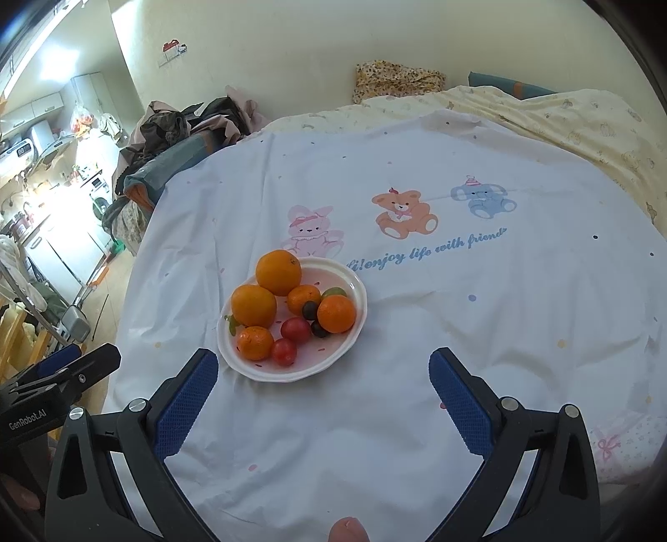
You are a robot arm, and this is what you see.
From the camera's point of view, is the surface at 406,267 or the surface at 149,192 farther away?

The surface at 149,192.

Which is closer to the camera if you compare the surface at 382,400 and the surface at 344,282?

The surface at 382,400.

nearer the camera? the surface at 402,96 or the surface at 459,191

The surface at 459,191.

Let me know the depth of the surface at 295,443.

Roughly 214 mm.

